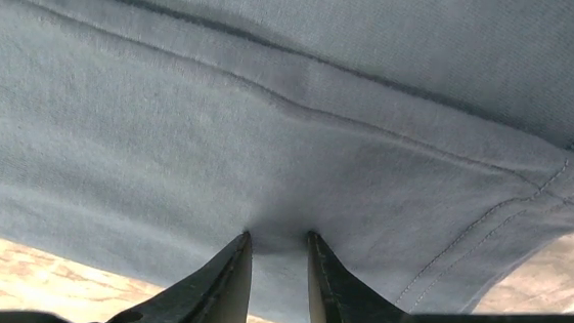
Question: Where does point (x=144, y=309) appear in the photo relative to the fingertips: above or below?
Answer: In the photo, point (x=144, y=309) is below the fingertips.

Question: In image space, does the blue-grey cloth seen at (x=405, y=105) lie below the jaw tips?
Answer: No.

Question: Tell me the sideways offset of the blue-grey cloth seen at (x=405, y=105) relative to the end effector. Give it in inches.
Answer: 1.4 inches to the right or so.

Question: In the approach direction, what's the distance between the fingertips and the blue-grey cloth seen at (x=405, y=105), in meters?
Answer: Around 0.006 meters forward.

